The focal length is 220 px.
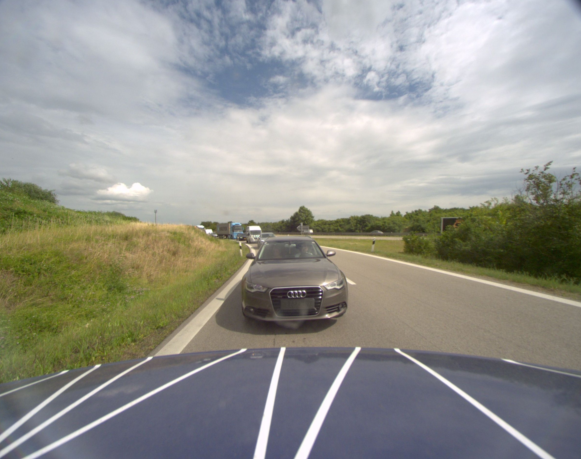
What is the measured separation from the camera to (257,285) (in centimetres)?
358

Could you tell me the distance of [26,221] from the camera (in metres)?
12.5

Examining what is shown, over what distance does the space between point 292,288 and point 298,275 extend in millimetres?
537

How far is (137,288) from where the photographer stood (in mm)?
7360

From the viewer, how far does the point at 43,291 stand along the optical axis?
532 centimetres

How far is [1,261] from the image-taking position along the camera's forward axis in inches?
215

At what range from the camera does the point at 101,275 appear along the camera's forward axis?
7.12m

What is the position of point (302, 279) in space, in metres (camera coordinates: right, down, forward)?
(0.18, 0.81, 3.61)

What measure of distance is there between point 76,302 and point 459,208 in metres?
92.5

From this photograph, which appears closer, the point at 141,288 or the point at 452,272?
the point at 141,288

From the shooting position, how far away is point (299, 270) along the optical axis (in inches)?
172

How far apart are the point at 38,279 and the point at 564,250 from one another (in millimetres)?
17405

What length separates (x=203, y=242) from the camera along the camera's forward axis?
77.2 ft

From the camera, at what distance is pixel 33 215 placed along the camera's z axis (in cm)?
1327

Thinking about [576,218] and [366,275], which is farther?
[576,218]

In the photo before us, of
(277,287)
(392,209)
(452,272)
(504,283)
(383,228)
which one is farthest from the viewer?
(392,209)

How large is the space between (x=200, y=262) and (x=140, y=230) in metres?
4.98

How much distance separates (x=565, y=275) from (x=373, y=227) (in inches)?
2480

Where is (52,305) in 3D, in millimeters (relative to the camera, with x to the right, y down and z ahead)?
(-5768, 1834, 5117)

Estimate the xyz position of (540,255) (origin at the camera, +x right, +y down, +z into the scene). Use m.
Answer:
(10.02, 1.06, 9.22)

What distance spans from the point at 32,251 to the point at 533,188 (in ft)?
65.6

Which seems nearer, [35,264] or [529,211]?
[35,264]

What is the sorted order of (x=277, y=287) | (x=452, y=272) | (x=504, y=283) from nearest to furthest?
(x=277, y=287)
(x=504, y=283)
(x=452, y=272)
